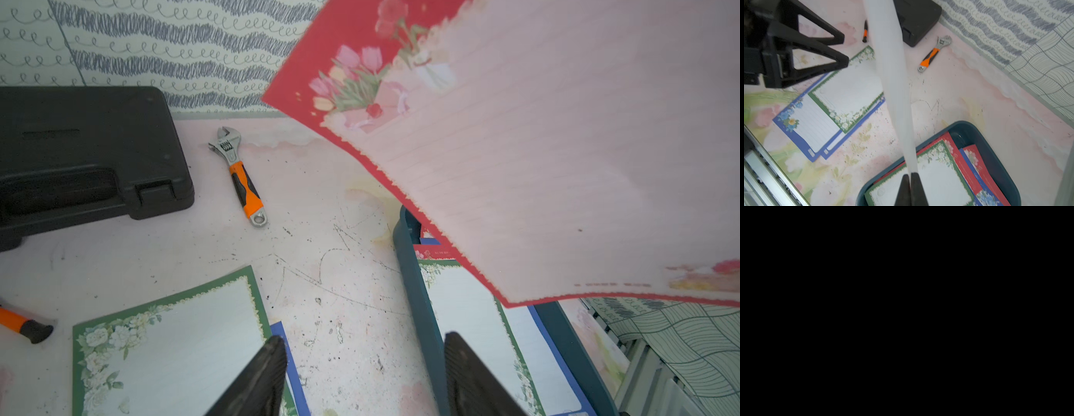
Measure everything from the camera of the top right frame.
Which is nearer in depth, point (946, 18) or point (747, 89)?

point (747, 89)

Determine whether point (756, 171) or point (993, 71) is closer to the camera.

point (756, 171)

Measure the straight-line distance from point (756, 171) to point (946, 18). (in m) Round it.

0.77

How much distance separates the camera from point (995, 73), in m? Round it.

0.56

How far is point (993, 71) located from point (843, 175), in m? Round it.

0.60

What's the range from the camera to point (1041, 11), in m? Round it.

0.41

